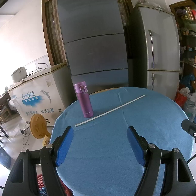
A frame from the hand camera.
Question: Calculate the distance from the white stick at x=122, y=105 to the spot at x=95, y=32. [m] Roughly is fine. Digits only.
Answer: 0.67

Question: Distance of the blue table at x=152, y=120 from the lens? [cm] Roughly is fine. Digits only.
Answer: 44

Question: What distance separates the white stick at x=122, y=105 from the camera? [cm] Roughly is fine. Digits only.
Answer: 61

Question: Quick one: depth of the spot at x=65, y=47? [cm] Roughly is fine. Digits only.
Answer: 75

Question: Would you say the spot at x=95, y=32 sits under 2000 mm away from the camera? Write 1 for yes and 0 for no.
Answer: 1

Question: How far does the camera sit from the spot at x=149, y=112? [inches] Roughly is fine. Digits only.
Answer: 20

